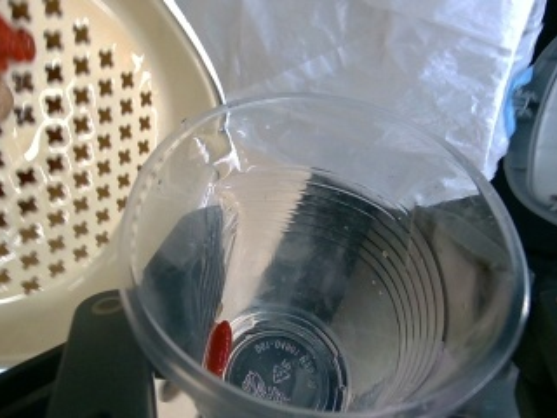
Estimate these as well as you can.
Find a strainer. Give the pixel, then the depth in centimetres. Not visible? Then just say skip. (46, 190), 14.7 cm
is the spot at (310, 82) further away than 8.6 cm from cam yes
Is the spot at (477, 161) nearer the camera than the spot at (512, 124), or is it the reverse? The spot at (477, 161) is closer.
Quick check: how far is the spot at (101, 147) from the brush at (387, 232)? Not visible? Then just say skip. skip
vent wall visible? no
